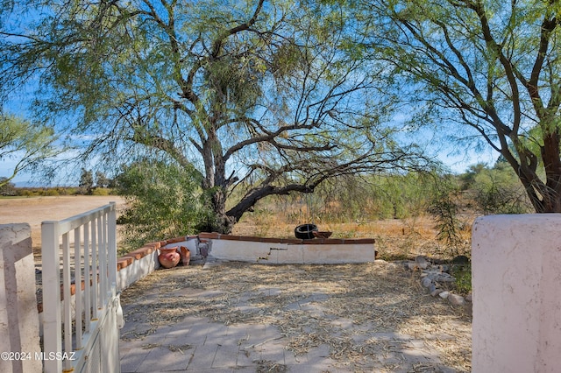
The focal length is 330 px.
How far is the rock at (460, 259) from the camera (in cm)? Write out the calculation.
Edge pixels: (451, 260), (470, 260)
Physical size ≈ 30.4 cm
Size in the image = 470 − 451 = 19 px
Distance = focal length × physical size / size in the image = 330 × 30.4 / 19 = 528.0 cm
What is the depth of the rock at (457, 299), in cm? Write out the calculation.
Edge pixels: (448, 296), (464, 303)
Physical size ≈ 20.0 cm
Size in the image = √((464 − 448)² + (303 − 296)²) = 17 px
Distance = focal length × physical size / size in the image = 330 × 20.0 / 17 = 388.2 cm
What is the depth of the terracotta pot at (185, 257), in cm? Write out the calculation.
Edge pixels: (183, 246), (186, 266)
Physical size ≈ 34.6 cm
Size in the image = √((186 − 183)² + (266 − 246)²) = 20 px
Distance = focal length × physical size / size in the image = 330 × 34.6 / 20 = 570.9 cm
